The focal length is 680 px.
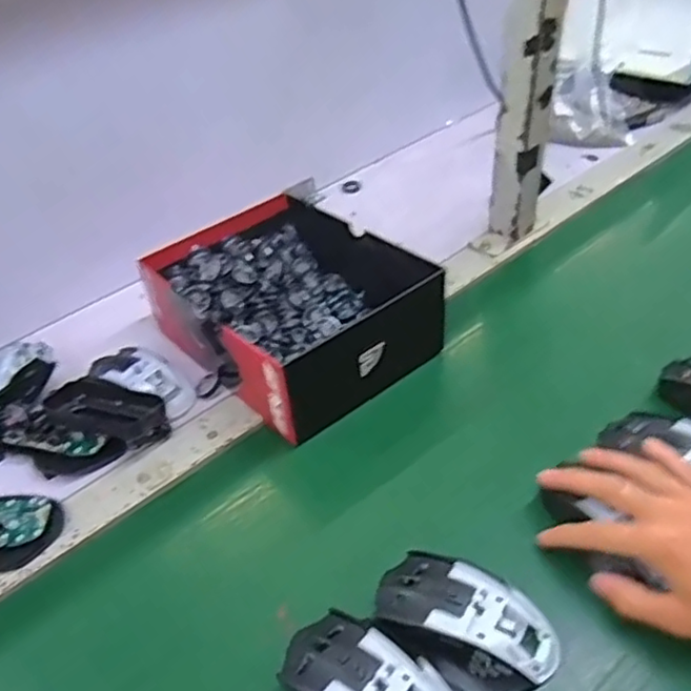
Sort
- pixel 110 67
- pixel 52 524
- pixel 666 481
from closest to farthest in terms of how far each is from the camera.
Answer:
pixel 666 481, pixel 52 524, pixel 110 67

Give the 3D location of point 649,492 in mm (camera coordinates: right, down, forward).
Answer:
(201, 99, 451)

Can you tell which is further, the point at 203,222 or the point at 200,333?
the point at 203,222

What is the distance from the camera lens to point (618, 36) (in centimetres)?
114.4

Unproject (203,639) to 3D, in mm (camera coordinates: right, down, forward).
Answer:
(-179, 372, 813)

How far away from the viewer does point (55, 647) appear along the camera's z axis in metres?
0.72

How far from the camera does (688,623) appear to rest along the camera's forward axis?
40.1cm

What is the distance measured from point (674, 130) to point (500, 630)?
0.82m

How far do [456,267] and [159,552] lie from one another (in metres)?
0.50

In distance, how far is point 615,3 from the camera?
1136mm

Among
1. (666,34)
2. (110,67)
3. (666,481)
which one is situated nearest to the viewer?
(666,481)

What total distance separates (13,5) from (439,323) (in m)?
0.60

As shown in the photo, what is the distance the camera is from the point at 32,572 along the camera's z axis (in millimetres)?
490

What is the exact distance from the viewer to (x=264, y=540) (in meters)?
0.89

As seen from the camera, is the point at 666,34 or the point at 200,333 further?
the point at 666,34

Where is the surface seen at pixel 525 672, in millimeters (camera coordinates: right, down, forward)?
(108, 197, 395)

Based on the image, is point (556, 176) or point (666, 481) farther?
point (556, 176)

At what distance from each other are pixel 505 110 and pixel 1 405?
0.57 metres

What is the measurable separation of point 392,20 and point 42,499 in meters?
0.72

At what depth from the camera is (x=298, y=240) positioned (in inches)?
29.50

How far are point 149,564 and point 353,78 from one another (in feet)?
2.27

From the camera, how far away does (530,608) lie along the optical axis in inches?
16.66

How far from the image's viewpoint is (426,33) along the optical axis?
0.91m
